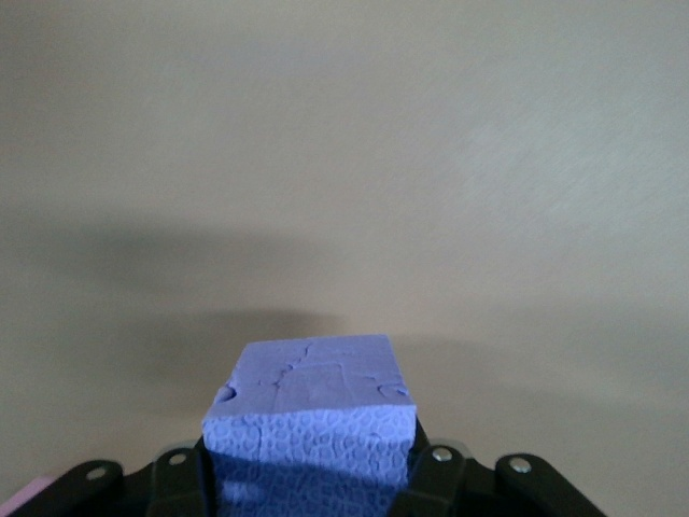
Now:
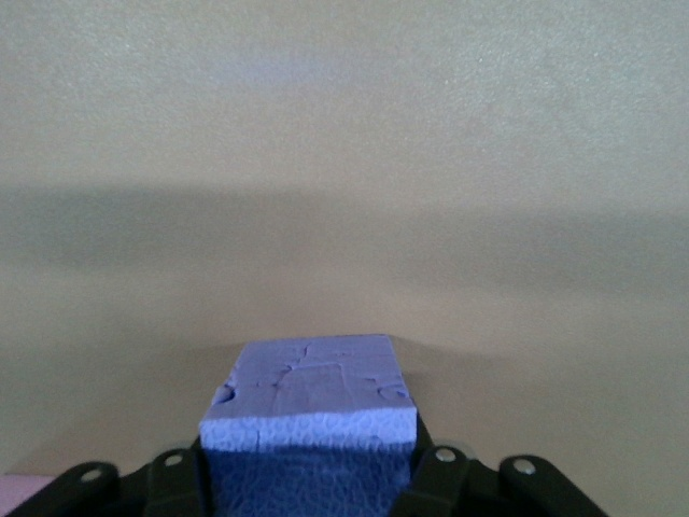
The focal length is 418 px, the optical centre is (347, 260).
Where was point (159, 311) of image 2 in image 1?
[174, 377]
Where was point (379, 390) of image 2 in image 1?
moved
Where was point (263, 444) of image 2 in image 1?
moved
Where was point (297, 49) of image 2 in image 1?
[286, 232]
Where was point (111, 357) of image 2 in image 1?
[135, 402]
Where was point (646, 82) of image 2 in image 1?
[495, 278]
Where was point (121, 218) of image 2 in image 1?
[161, 314]
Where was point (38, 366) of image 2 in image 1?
[84, 402]
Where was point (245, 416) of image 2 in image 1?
moved
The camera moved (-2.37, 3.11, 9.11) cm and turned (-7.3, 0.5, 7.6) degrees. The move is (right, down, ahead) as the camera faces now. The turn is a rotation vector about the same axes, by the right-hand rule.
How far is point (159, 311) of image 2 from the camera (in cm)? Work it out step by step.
In image 1: (174, 377)
Lens distortion: small
With the camera's turn undone = (174, 377) rotated by (7.3, -0.5, -7.6) degrees = (188, 343)
Disparity in y = 343 − 311 = 32 px
Pixels from centre = 343 − 260 = 83 px
Depth = (focal length × move down − pixels from centre × move ahead) ÷ disparity = (418 × 3.11 − 83 × 9.11) ÷ 32 = (1299.98 − 756.13) ÷ 32 = 543.85 ÷ 32 = 17.0 cm
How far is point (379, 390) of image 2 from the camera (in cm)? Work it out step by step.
In image 1: it moved, so can't triangulate
Depth by eye ≈ 12.0 cm
